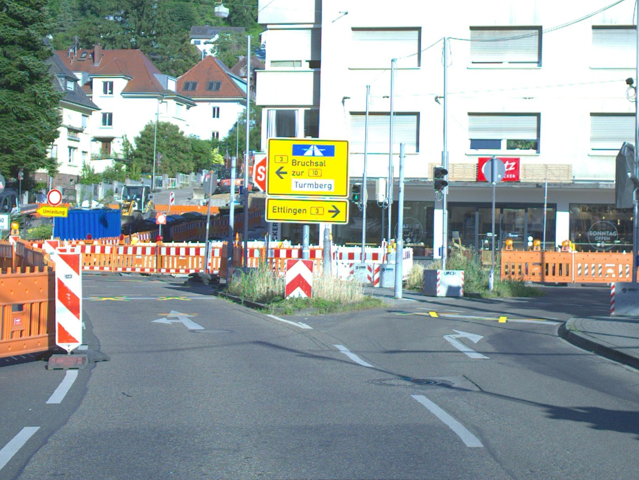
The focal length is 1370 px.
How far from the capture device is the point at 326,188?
28.2 meters

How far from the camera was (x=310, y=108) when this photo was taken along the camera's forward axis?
4997 centimetres

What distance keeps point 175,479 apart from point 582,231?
40042mm

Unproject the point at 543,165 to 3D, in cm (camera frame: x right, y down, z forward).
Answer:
(754, -249, 4607)

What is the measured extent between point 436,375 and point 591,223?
1481 inches

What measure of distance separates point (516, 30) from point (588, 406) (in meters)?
36.7

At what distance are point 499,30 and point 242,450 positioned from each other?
3992 centimetres

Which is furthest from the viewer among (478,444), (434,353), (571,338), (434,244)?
(434,244)

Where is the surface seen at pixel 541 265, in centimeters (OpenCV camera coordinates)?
(668, 76, 4127)

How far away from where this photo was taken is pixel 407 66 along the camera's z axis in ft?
159

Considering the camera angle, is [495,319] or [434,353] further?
[495,319]

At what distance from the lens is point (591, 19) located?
47.1 metres

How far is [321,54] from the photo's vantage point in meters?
50.0

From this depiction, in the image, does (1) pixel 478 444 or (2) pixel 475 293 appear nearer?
(1) pixel 478 444

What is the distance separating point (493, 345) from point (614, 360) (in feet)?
7.60

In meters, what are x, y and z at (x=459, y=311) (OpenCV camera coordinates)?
(2.73, 1.38, 26.76)

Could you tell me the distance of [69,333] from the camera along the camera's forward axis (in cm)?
1557

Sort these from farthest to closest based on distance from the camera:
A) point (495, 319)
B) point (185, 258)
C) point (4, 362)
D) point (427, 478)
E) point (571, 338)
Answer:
1. point (185, 258)
2. point (495, 319)
3. point (571, 338)
4. point (4, 362)
5. point (427, 478)

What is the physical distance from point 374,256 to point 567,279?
656 cm

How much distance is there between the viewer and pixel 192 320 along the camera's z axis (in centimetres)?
2321

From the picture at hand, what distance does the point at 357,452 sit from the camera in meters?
9.68

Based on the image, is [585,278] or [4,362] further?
[585,278]

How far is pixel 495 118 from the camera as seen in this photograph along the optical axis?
157ft
